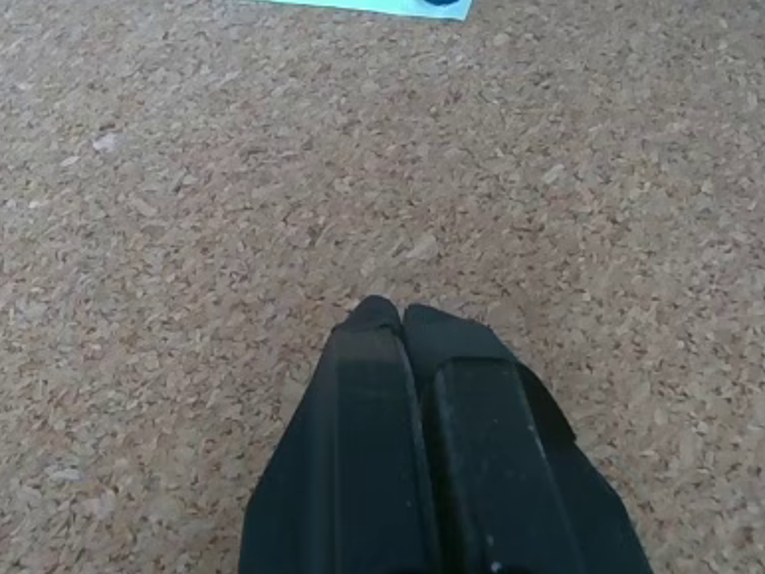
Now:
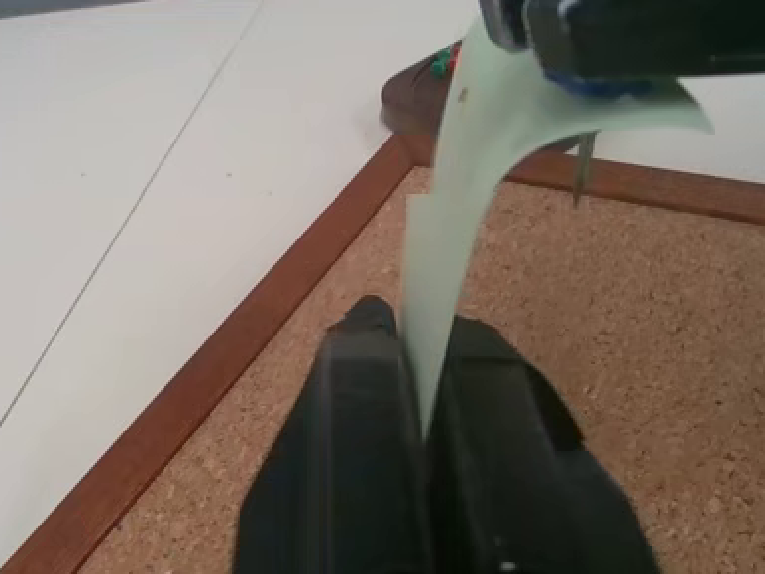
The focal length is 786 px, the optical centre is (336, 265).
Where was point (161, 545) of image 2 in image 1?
out of view
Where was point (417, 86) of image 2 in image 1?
out of view
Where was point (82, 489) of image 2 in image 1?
out of view
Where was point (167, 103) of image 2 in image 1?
out of view
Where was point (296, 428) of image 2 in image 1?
on the gripper
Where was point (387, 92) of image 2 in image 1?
out of view
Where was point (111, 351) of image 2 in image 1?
out of view
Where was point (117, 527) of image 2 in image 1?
out of view
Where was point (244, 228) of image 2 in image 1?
out of view
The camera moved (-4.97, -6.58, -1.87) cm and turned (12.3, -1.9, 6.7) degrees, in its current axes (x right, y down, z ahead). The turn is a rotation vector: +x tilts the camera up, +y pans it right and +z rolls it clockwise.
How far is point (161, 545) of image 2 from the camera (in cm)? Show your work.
In image 1: out of view, so can't triangulate
Depth by eye ≈ 19.0 cm
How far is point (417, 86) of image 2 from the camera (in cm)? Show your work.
In image 1: out of view, so can't triangulate
Depth by eye ≈ 32.9 cm
